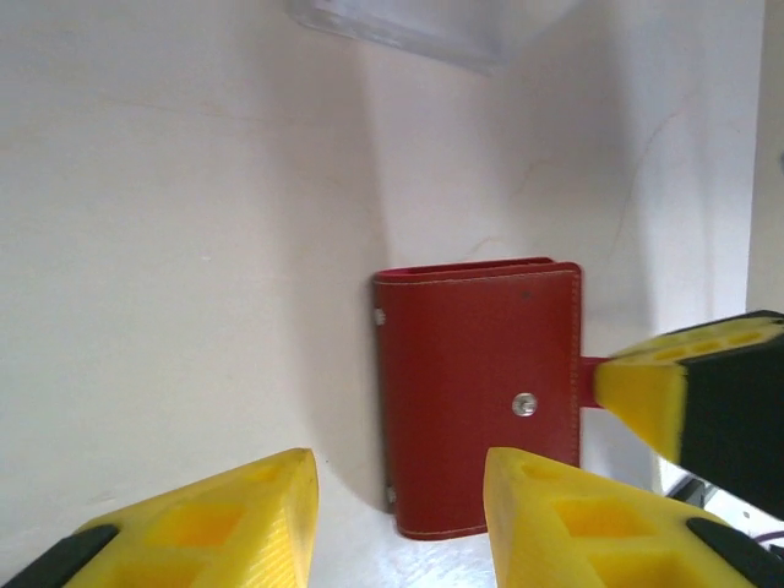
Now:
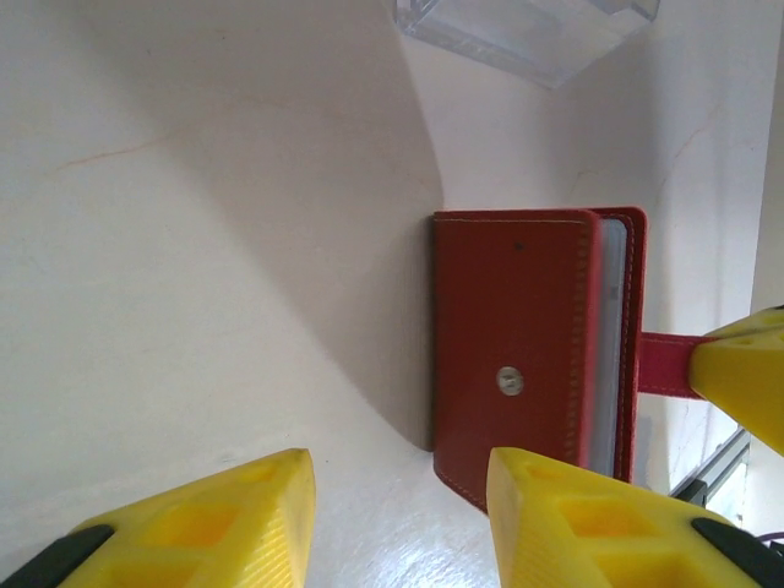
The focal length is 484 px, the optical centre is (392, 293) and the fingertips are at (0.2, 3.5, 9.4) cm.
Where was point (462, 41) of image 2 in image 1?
[372, 25]
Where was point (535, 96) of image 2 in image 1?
[470, 84]
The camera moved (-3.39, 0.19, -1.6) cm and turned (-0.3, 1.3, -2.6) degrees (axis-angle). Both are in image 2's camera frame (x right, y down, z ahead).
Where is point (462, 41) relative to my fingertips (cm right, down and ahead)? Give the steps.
In image 1: (372, 25)
Lens distortion: small
With the camera's turn undone = (372, 25) rotated by (0.3, -1.3, 2.6) degrees = (373, 21)
Parallax in x = 373 − 462 = -89 px
Pixels from centre = 373 − 392 = -19 px
Depth = (focal length × move right − pixels from centre × move ahead) / parallax = (484 × (-3.39) − (-19) × (-1.6)) / (-89) = (-1640.76 − 30.4) / (-89) = -1671.16 / (-89) = 18.8 cm
Right of the camera = (x − centre x) × depth / focal length = (462 − 392) × 18.8 / 484 = 2.7 cm
Down from the camera = (y − centre y) × depth / focal length = (41 − 293) × 18.8 / 484 = -9.8 cm
From the fingertips = (right, down, depth) − fingertips = (2.7, -9.8, 18.8) − (0.2, 3.5, 9.4) = (2.5, -13.3, 9.4) cm
Would the fingertips close on that exact spot? no
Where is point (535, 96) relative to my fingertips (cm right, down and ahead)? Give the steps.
In image 1: (470, 84)
Lens distortion: small
With the camera's turn undone = (470, 84) rotated by (0.3, -1.3, 2.6) degrees = (468, 85)
Parallax in x = 468 − 535 = -67 px
Pixels from centre = 468 − 392 = 76 px
Depth = (focal length × move right − pixels from centre × move ahead) / parallax = (484 × (-3.39) − 76 × (-1.6)) / (-67) = (-1640.76 − (-121.6)) / (-67) = -1519.16 / (-67) = 22.7 cm
Right of the camera = (x − centre x) × depth / focal length = (535 − 392) × 22.7 / 484 = 6.7 cm
Down from the camera = (y − centre y) × depth / focal length = (96 − 293) × 22.7 / 484 = -9.2 cm
From the fingertips = (right, down, depth) − fingertips = (6.7, -9.2, 22.7) − (0.2, 3.5, 9.4) = (6.5, -12.7, 13.3) cm
Would the fingertips close on that exact spot? no
